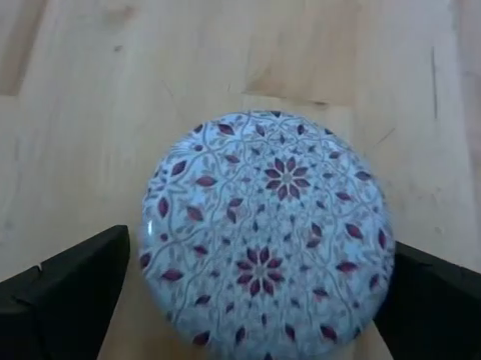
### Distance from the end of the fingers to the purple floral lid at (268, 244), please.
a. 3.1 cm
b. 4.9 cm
a

